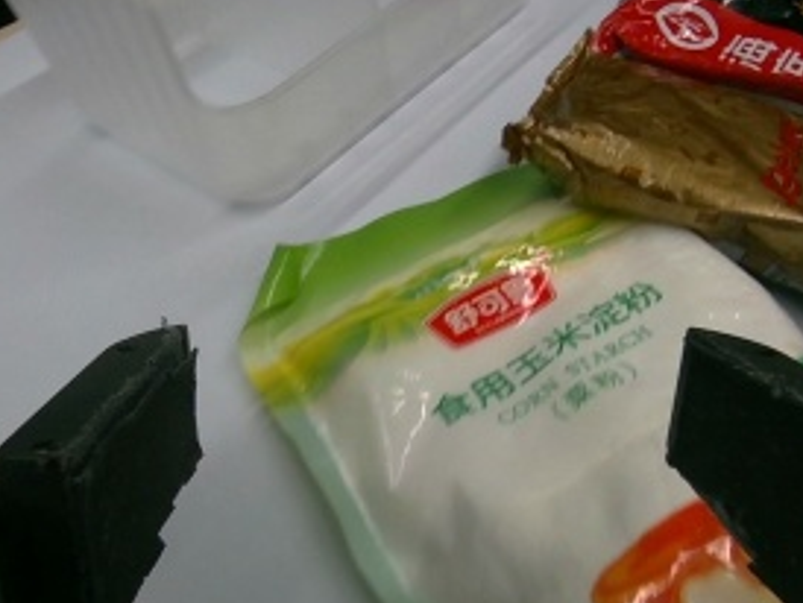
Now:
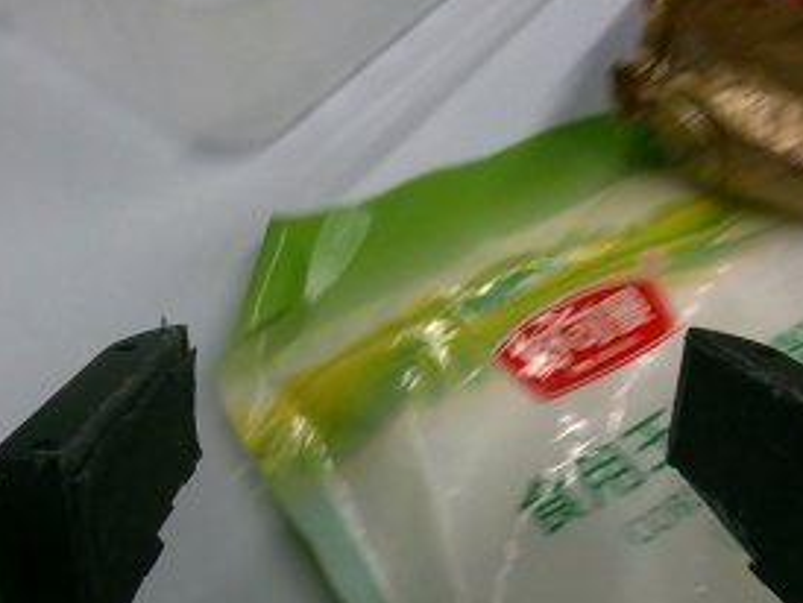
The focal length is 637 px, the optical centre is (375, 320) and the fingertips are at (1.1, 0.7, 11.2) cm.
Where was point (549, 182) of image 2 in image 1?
[477, 212]
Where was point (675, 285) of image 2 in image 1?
[554, 270]
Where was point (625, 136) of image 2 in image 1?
[537, 178]
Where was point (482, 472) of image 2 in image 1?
[408, 393]
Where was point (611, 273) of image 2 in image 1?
[509, 266]
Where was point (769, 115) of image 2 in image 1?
[608, 148]
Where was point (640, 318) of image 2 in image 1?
[527, 293]
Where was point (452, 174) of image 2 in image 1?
[410, 211]
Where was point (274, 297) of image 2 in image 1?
[277, 297]
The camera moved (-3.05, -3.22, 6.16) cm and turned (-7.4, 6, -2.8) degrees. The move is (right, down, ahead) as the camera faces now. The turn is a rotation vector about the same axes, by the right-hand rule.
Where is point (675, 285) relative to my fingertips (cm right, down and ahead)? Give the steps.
Match in image 1: (554, 270)
Lens distortion: small
Without the rotation = (554, 270) rotated by (7.4, -6, 2.8) degrees = (490, 195)
Disparity in x = 490 − 675 = -185 px
Pixels from centre = 490 − 375 = 115 px
Depth = (focal length × move right − pixels from centre × move ahead) / disparity = (637 × (-3.05) − 115 × 6.16) / (-185) = (-1942.85 − 708.4) / (-185) = -2651.25 / (-185) = 14.3 cm
Right of the camera = (x − centre x) × depth / focal length = (675 − 375) × 14.3 / 637 = 6.7 cm
Down from the camera = (y − centre y) × depth / focal length = (285 − 320) × 14.3 / 637 = -0.8 cm
Offset = (right, down, depth) − fingertips = (6.7, -0.8, 14.3) − (1.1, 0.7, 11.2) = (5.6, -1.5, 3.1) cm
Would closing now pinch that exact spot? no
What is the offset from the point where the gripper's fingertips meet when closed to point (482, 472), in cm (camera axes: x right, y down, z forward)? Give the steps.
Match in image 1: (408, 393)
Lens distortion: small
Without the rotation = (408, 393) rotated by (7.4, -6, 2.8) degrees = (340, 310)
Disparity in y = 310 − 472 = -162 px
Pixels from centre = 310 − 320 = -10 px
Depth = (focal length × move down − pixels from centre × move ahead) / disparity = (637 × (-3.22) − (-10) × 6.16) / (-162) = (-2051.14 − (-61.6)) / (-162) = -1989.54 / (-162) = 12.3 cm
Right of the camera = (x − centre x) × depth / focal length = (482 − 375) × 12.3 / 637 = 2.1 cm
Down from the camera = (y − centre y) × depth / focal length = (472 − 320) × 12.3 / 637 = 2.9 cm
Offset = (right, down, depth) − fingertips = (2.1, 2.9, 12.3) − (1.1, 0.7, 11.2) = (1.0, 2.2, 1.1) cm
Would closing now pinch that exact spot? no
